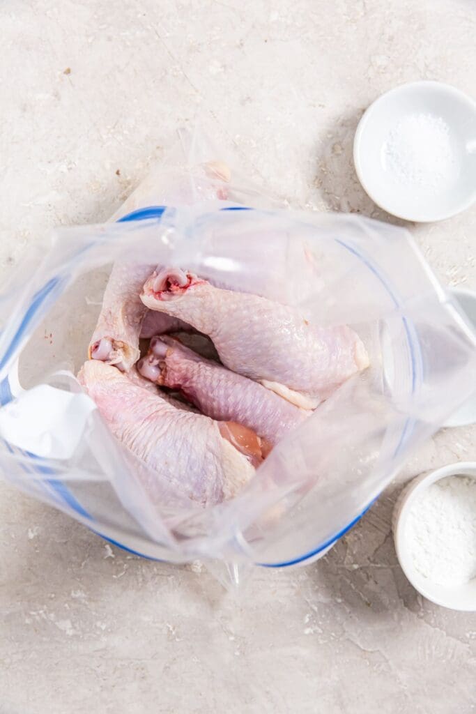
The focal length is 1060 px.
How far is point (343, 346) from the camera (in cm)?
57.1
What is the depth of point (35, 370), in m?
0.584
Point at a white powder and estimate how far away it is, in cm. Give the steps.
Pixel: (421, 151)
Edge pixels: (398, 122), (445, 184)
Apparent size = √((445 - 398)² + (184 - 122)²) = 78 px
Real size ≈ 4.5 cm
Depth = focal length × real size / apparent size = 1060 × 4.5 / 78 = 61.2 cm
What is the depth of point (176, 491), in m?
0.550
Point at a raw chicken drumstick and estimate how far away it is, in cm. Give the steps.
Pixel: (260, 337)
Edge pixels: (145, 284), (348, 378)
Apparent size = √((348 - 145)² + (378 - 284)²) = 224 px
Real size ≈ 12.0 cm
Depth = focal length × real size / apparent size = 1060 × 12.0 / 224 = 56.8 cm
